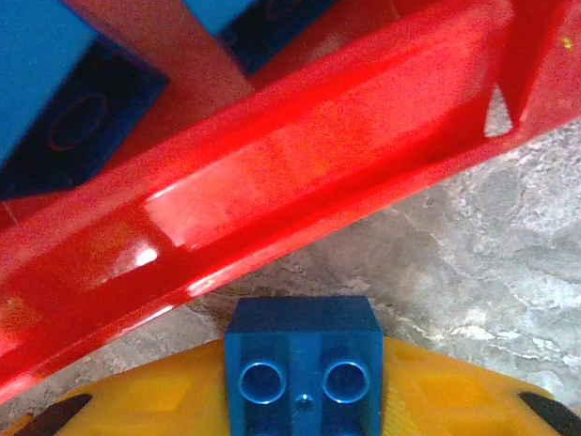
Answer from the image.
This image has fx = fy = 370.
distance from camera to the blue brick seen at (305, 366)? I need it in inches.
2.9 inches
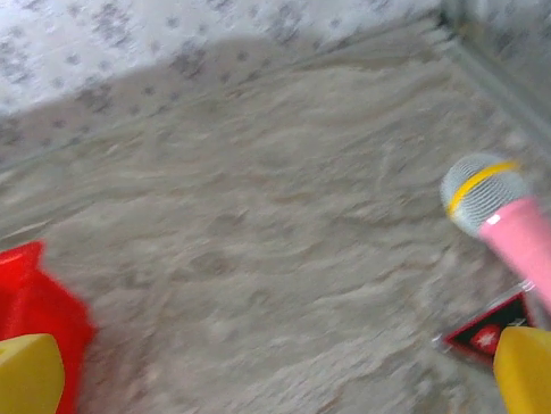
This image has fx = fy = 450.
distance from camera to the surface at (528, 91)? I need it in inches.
15.3 inches
